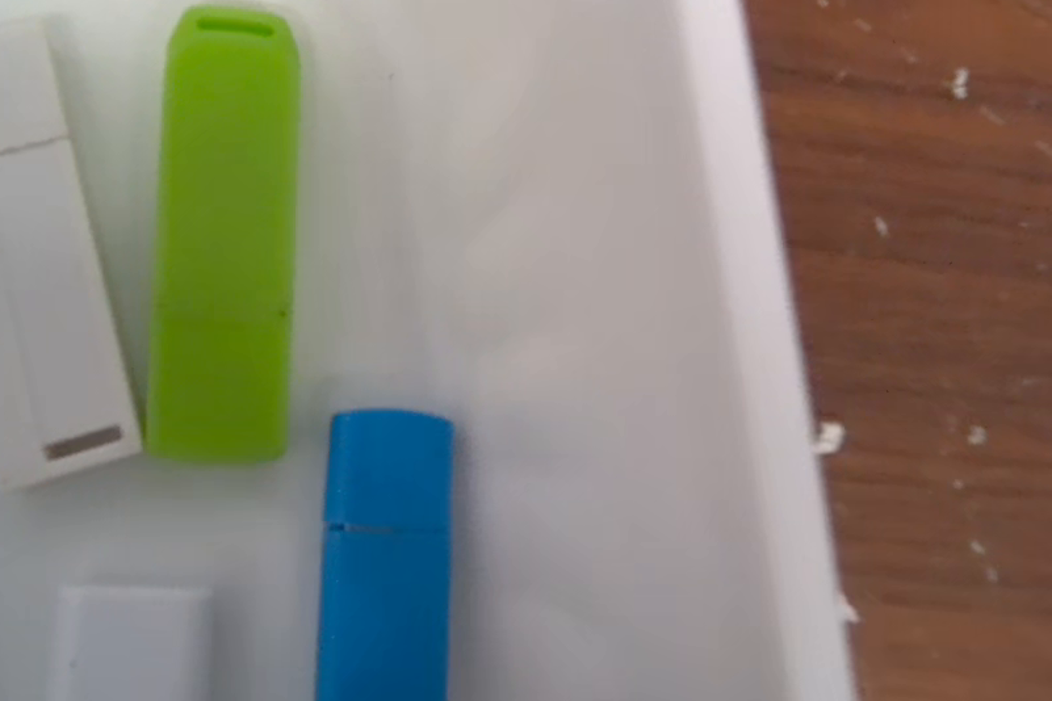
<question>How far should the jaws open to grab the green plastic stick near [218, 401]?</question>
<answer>About 1.8 centimetres.</answer>
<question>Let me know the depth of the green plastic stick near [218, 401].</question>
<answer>Roughly 11.6 centimetres from the viewpoint.</answer>
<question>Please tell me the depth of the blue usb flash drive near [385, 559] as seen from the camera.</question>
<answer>Roughly 11.4 centimetres from the viewpoint.</answer>
